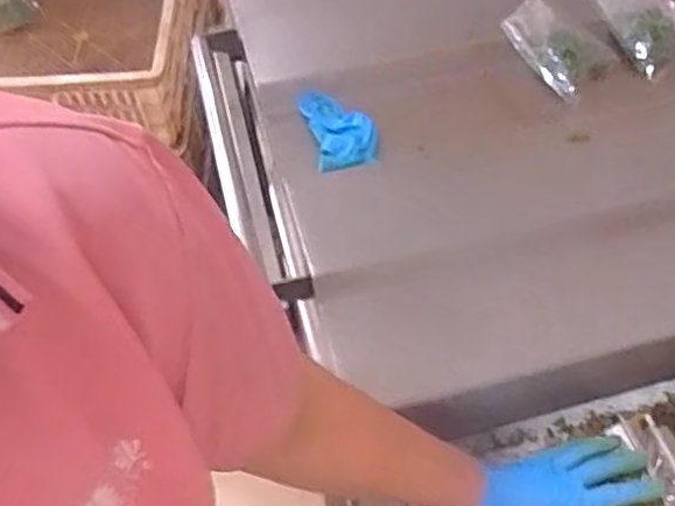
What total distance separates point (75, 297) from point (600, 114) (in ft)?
2.493

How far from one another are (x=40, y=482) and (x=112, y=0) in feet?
5.092

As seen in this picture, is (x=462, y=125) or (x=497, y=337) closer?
(x=497, y=337)

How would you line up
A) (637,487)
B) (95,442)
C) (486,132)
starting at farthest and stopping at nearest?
(486,132) → (637,487) → (95,442)

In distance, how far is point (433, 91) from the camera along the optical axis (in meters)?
0.917

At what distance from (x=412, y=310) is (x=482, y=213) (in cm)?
16.0

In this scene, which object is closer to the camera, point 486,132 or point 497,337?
point 497,337

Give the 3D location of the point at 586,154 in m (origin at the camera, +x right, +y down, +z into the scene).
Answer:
(0.280, -0.110, 0.820)

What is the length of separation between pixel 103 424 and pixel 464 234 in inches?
21.82

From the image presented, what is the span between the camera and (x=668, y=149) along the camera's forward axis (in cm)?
82.1

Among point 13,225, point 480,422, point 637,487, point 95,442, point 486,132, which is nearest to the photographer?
point 13,225

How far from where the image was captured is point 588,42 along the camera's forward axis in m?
0.940

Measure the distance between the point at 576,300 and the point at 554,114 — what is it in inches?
11.12

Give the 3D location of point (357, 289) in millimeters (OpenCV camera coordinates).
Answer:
(20, 36, 720)

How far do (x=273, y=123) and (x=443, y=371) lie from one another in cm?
38.9

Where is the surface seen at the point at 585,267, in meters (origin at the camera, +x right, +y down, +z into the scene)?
(0.251, 0.015, 0.734)

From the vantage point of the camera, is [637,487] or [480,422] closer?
[637,487]

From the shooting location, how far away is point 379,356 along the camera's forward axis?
701 mm

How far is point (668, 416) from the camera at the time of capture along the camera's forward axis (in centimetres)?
73.5

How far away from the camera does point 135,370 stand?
0.280 meters

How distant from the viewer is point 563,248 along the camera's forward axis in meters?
0.754

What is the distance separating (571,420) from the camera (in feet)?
2.478

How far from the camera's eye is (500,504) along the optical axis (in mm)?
641
